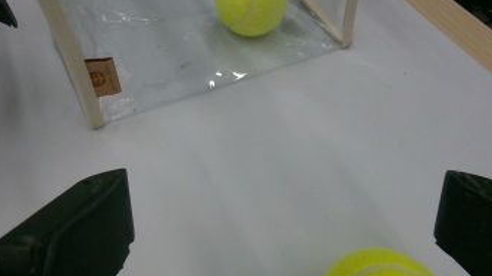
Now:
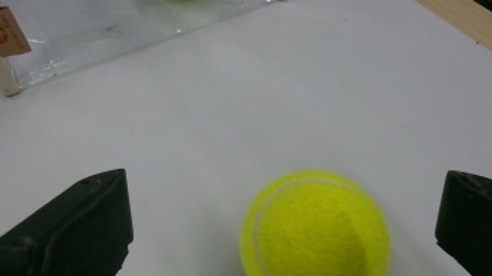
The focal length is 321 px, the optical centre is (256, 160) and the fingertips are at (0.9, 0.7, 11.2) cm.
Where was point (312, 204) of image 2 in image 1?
out of view
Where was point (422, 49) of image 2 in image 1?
[478, 111]
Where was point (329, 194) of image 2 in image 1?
out of view
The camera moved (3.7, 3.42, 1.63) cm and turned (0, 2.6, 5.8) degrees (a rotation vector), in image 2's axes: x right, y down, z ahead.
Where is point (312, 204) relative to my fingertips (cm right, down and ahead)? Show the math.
In image 1: out of view, so can't triangulate
Depth by eye ≈ 12.3 cm
Right of the camera = (x - centre x) × depth / focal length = (312 - 256) × 12.3 / 321 = 2.1 cm
Down from the camera = (y - centre y) × depth / focal length = (204 - 160) × 12.3 / 321 = 1.7 cm
From the fingertips = (right, down, depth) - fingertips = (2.1, 1.7, 12.3) - (0.9, 0.7, 11.2) = (1.2, 1.0, 1.1) cm
Between the fingers? maybe
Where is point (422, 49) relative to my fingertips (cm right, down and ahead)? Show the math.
In image 1: (478, 111)
Lens distortion: small
With the camera's turn undone = (478, 111) rotated by (0, -2.6, -5.8) degrees = (451, 92)
Shift in y = 92 - 49 = 43 px
Pixels from centre = 92 - 160 = -68 px
Depth = (focal length × move down - pixels from centre × move ahead) / shift = (321 × 3.42 - (-68) × 1.63) / 43 = (1097.82 - (-110.84)) / 43 = 1208.66 / 43 = 28.1 cm
Right of the camera ≈ 14.7 cm
Down from the camera ≈ -9.9 cm
From the fingertips = (right, down, depth) - fingertips = (14.7, -9.9, 28.1) - (0.9, 0.7, 11.2) = (13.8, -10.6, 16.9) cm
Between the fingers? no
